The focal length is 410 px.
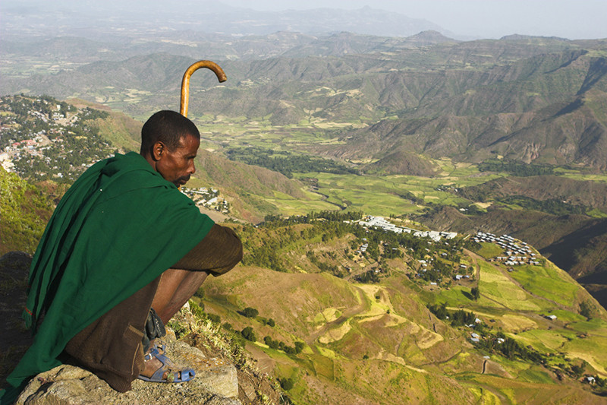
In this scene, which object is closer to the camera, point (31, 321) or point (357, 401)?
point (31, 321)

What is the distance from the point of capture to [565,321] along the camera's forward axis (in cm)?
7431

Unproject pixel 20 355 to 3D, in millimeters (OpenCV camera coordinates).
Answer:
(-3566, 1924, 5191)

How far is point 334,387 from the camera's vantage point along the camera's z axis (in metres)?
23.8

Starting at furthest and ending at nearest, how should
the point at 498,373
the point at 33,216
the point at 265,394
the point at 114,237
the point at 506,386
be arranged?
the point at 498,373, the point at 506,386, the point at 33,216, the point at 265,394, the point at 114,237

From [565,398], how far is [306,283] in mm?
27952

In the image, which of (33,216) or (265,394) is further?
(33,216)

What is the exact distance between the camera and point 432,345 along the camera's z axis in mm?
52000

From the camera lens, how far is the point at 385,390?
28594 mm

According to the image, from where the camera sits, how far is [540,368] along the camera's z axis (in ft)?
188

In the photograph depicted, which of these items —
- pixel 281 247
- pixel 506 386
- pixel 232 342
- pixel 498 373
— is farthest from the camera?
pixel 281 247

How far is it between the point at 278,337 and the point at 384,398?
29.5 ft

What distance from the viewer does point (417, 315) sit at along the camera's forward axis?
58750 mm

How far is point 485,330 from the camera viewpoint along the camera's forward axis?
6631 cm

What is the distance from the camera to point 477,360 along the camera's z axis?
5381 cm

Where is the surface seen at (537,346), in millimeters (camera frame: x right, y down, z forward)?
(36445, 22328, 64062)

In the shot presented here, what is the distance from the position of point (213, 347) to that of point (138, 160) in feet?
14.1

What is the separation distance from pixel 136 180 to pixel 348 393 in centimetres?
2326

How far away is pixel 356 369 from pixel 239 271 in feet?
58.3

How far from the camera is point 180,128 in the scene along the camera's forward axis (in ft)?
13.4

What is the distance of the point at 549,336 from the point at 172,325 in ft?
254

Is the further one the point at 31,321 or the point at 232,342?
the point at 232,342

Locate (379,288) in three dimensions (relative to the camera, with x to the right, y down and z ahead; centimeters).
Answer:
(1069, 1201, 5766)
